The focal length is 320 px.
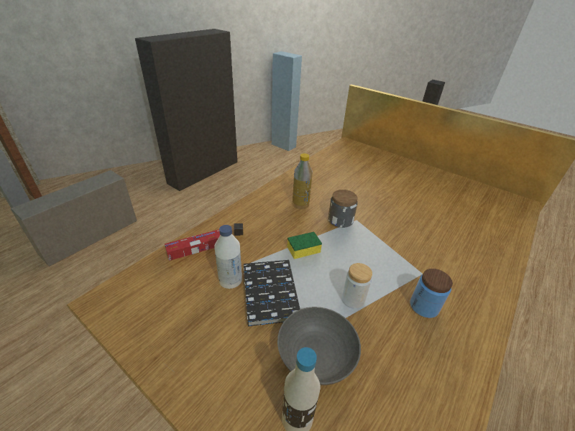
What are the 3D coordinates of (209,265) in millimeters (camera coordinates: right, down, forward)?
(-226, 145, 932)

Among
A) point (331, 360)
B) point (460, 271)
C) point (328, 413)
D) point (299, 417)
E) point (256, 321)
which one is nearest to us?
point (299, 417)

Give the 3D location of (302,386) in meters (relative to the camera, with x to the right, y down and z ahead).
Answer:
(0.024, 0.268, 0.506)

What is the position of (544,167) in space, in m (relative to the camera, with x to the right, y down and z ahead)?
(0.967, -0.183, 1.210)

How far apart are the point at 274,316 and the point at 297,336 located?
7.2 centimetres

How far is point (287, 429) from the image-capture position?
60.1cm

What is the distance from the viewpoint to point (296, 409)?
1.748 feet

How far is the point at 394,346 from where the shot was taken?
2.476 feet

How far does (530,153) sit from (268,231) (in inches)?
40.75

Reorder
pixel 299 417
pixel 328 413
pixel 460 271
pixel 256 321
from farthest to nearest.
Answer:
1. pixel 460 271
2. pixel 256 321
3. pixel 328 413
4. pixel 299 417

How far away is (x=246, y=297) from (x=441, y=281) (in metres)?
0.48

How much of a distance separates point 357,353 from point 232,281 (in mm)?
360

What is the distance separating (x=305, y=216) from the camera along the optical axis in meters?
1.13

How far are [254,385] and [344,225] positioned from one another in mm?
580

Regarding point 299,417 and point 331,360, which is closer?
point 299,417

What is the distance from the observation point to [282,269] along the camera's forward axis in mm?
905

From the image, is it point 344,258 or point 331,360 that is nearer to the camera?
point 331,360

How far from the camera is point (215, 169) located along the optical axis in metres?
2.84

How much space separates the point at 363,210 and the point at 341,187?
0.17m

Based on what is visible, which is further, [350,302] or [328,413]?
[350,302]

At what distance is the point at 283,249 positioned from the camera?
3.263 feet

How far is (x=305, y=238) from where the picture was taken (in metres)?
0.98

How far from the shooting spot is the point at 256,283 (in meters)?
0.86
